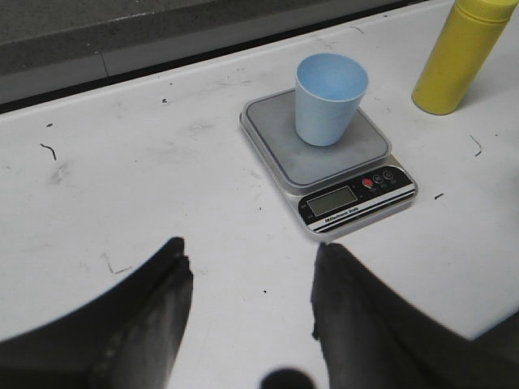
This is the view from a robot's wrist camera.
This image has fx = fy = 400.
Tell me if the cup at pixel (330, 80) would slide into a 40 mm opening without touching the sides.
No.

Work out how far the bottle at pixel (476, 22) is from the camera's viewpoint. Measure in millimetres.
Around 446 mm.

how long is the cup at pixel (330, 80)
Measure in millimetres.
Around 99 mm.

